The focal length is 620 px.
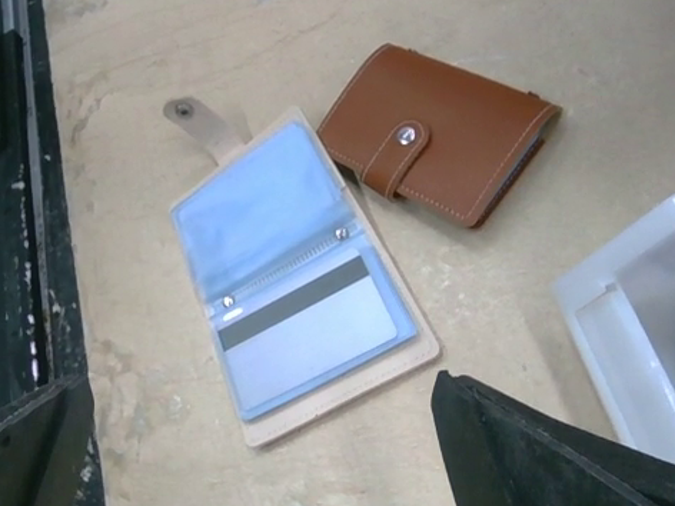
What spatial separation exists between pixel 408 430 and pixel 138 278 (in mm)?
185

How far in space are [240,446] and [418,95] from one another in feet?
0.662

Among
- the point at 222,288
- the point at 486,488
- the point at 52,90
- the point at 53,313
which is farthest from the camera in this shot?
the point at 52,90

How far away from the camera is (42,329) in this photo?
1.238 ft

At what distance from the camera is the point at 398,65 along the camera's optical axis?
0.341m

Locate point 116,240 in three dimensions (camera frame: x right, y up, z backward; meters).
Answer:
(-0.142, 0.008, -0.384)

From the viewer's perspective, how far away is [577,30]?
33.8 cm

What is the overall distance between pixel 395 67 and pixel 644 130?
0.410 feet

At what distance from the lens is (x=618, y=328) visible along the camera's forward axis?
23.5 cm

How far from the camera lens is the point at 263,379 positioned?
1.010 ft

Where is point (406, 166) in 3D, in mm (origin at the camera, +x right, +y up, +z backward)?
(33, 43, -312)

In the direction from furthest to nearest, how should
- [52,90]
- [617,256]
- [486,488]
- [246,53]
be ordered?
[52,90]
[246,53]
[617,256]
[486,488]

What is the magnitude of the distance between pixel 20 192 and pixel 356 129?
0.841 ft

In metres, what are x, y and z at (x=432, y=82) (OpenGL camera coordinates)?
(0.048, 0.089, -0.329)

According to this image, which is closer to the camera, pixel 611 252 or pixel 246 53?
pixel 611 252

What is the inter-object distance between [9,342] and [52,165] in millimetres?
133

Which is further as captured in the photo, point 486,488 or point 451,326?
point 451,326

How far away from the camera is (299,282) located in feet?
1.056

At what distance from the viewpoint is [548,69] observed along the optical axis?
334 millimetres

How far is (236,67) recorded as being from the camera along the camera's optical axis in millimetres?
406

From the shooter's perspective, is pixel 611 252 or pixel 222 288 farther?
pixel 222 288

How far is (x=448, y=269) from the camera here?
0.310 meters

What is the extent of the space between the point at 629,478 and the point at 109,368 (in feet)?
1.052
